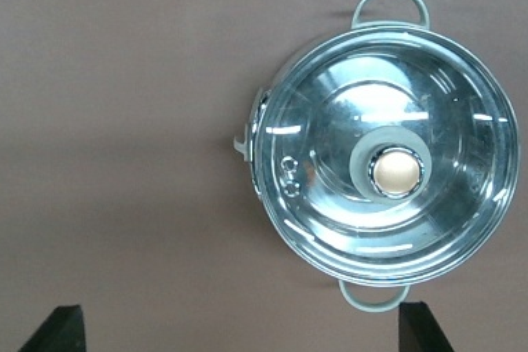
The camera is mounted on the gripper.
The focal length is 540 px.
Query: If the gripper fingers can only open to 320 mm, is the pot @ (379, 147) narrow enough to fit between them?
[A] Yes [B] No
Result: A
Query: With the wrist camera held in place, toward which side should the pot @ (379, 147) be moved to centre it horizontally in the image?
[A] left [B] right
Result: A
